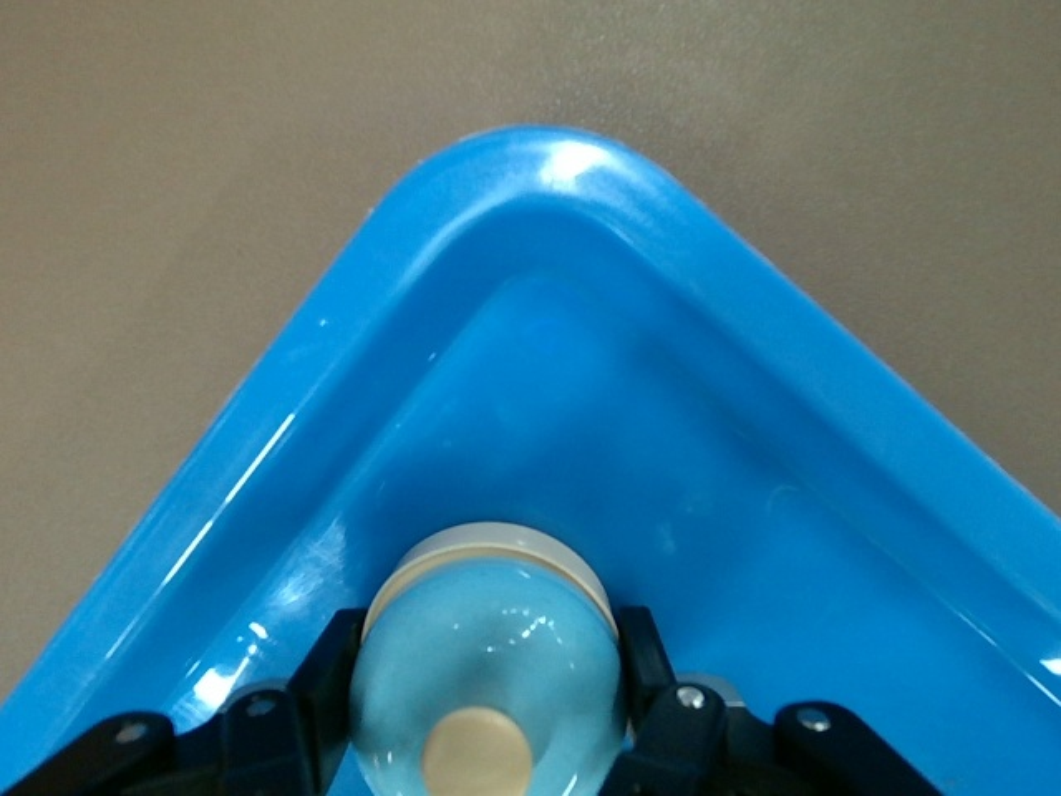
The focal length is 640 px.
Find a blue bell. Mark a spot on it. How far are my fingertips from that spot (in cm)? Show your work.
Where the fingertips would meet: at (491, 634), depth ≈ 16.4 cm
Blue bell: at (491, 664), depth ≈ 12.1 cm
Ahead = object depth - fingertip depth = 12.1 - 16.4 = -4.3 cm
Right of the fingertips ≈ 0.3 cm
Down from the fingertips ≈ -1.0 cm
Distance = sqrt(ahead^2 + right^2 + down^2) = sqrt((-4.3)^2 + 0.3^2 + (-1.0)^2) = 4.4 cm
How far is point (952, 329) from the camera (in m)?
0.146
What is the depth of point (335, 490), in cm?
15.1
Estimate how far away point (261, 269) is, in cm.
15.1
